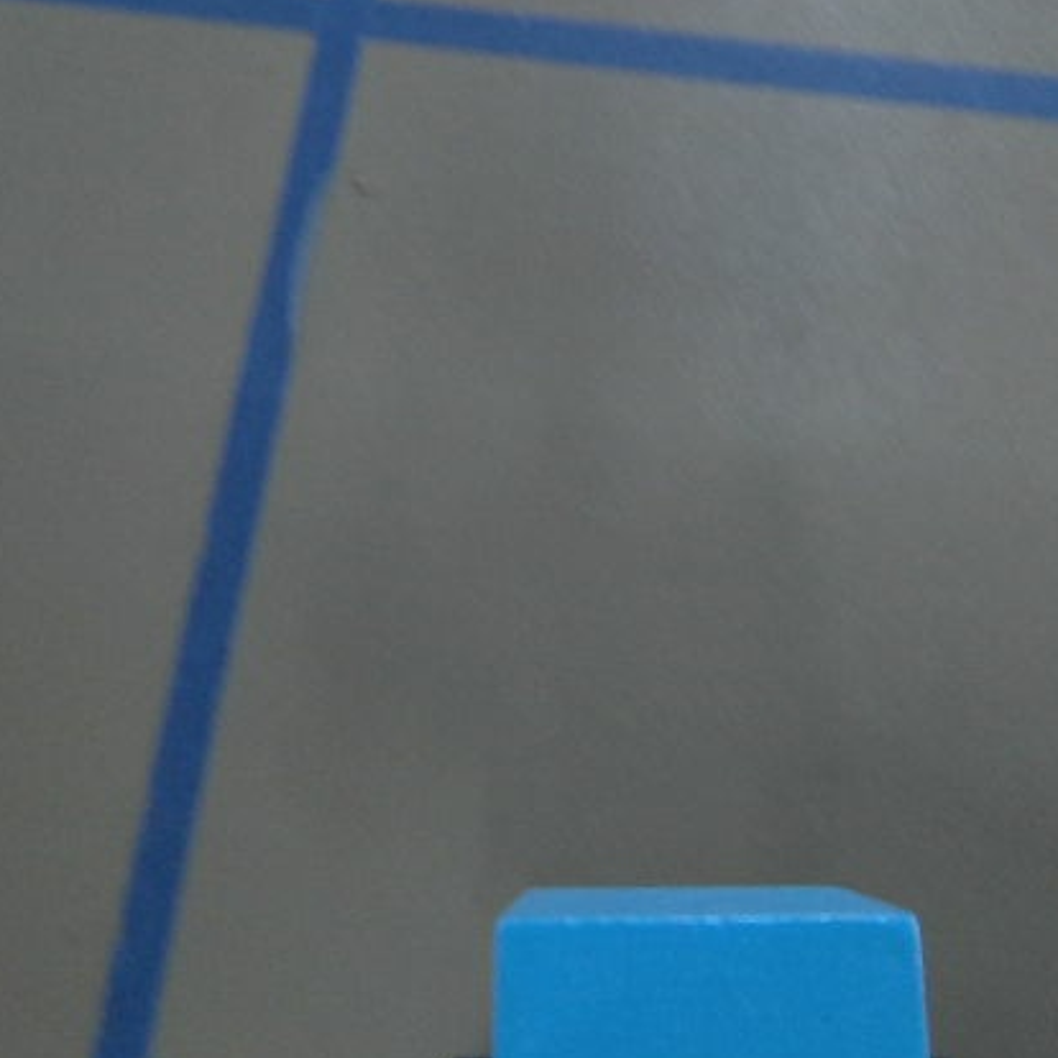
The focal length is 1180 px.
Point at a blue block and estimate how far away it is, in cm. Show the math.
Pixel: (632, 990)
Opposite edges: (497, 990), (921, 990)
Size in pixels = 921 - 497 = 424 px
True size ≈ 4.5 cm
Distance = focal length * true size / size in pixels = 1180 * 4.5 / 424 = 12.5 cm
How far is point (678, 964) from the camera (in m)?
0.12
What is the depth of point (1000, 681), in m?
0.21
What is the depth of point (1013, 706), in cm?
21.1
